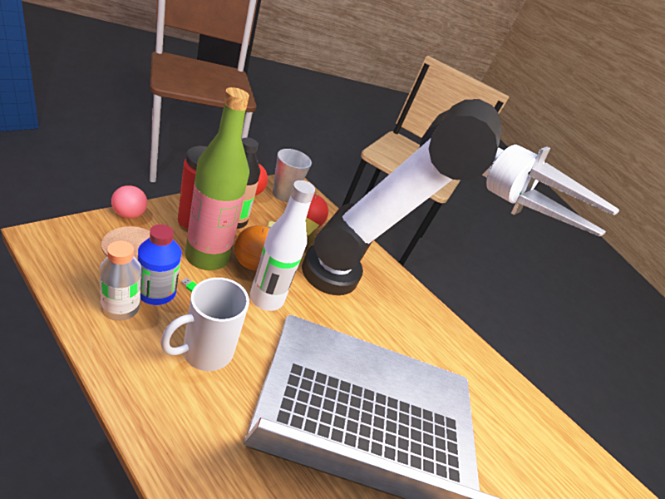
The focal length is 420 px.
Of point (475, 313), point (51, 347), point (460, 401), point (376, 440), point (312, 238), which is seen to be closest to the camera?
point (376, 440)

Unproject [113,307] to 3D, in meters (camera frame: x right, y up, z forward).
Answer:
(-0.299, -0.079, 0.569)

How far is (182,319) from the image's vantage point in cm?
51.0

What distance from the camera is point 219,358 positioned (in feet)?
1.85

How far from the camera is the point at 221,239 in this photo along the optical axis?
2.202 ft

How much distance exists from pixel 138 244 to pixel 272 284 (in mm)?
244

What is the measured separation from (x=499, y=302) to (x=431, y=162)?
1.78 metres

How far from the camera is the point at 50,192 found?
1.72 m

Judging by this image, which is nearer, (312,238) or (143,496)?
(143,496)

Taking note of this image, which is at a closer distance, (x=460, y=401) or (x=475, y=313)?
(x=460, y=401)

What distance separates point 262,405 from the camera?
0.55m

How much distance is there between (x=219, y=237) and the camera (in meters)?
0.67

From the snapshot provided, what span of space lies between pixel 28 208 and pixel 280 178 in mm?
1296

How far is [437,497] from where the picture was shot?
1.386 ft

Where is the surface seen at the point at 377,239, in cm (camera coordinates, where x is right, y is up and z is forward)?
(24.2, 5.5, 222.6)

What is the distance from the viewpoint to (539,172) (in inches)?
23.73

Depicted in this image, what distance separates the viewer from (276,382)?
58.5 cm

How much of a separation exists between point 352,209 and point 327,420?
1.075 feet

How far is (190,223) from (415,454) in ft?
1.57

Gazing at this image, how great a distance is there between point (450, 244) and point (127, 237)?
2006 mm

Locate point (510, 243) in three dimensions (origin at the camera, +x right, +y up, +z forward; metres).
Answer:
(1.141, 0.040, 2.666)

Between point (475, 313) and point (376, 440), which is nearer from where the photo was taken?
point (376, 440)

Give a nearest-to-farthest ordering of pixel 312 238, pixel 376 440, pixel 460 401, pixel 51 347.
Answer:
pixel 376 440 → pixel 460 401 → pixel 312 238 → pixel 51 347
